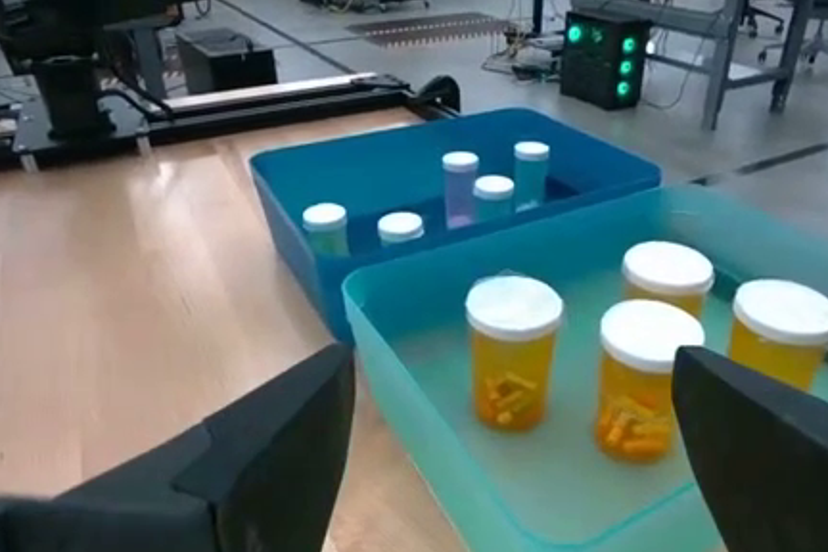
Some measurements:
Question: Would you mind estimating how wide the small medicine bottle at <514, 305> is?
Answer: Around 0.038 m across.

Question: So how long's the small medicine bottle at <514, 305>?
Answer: Around 0.078 m long.

